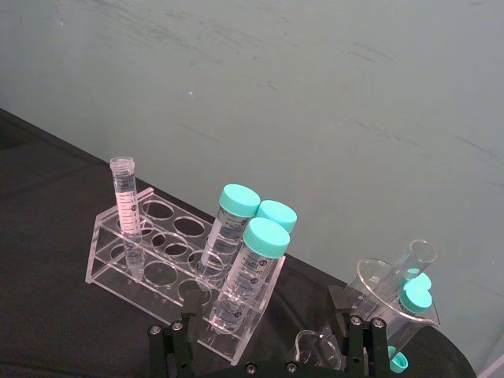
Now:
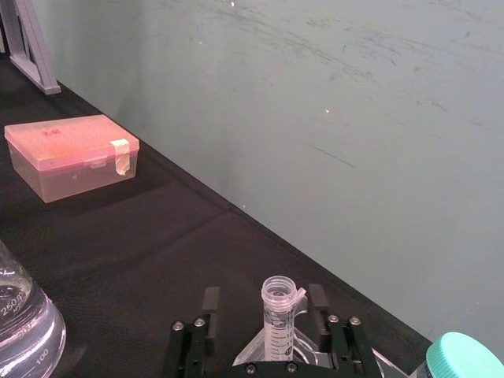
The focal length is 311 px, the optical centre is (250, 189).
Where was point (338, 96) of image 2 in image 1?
[198, 79]
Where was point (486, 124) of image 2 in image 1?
[303, 101]
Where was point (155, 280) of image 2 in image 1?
[25, 212]
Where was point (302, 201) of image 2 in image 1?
[176, 176]
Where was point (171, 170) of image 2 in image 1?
[35, 134]
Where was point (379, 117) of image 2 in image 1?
[232, 97]
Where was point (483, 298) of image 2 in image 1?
[317, 235]
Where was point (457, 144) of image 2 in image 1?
[287, 117]
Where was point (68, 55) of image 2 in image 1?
out of view
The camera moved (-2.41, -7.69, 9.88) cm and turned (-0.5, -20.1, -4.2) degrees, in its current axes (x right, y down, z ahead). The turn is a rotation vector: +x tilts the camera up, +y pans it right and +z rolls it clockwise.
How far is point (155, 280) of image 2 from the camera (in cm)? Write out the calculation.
Same point in image 1: (25, 212)
Lens distortion: small
With the camera's turn undone = (25, 212) rotated by (0.5, 20.1, 4.2) degrees = (161, 196)
Shift in y = 196 - 280 = -84 px
Pixels from centre = 196 - 189 = 7 px
Depth = (focal length · move down - pixels from centre · move ahead) / shift = (311 · (-7.69) - 7 · 9.88) / (-84) = (-2391.59 - 69.16) / (-84) = -2460.75 / (-84) = 29.3 cm
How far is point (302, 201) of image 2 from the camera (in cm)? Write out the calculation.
Same point in image 1: (176, 176)
Lens distortion: small
With the camera's turn undone = (176, 176) rotated by (0.5, 20.1, 4.2) degrees = (288, 172)
Shift in y = 172 - 201 = -29 px
Pixels from centre = 172 - 189 = -17 px
Depth = (focal length · move down - pixels from centre · move ahead) / shift = (311 · (-7.69) - (-17) · 9.88) / (-29) = (-2391.59 - (-167.96)) / (-29) = -2223.63 / (-29) = 76.7 cm
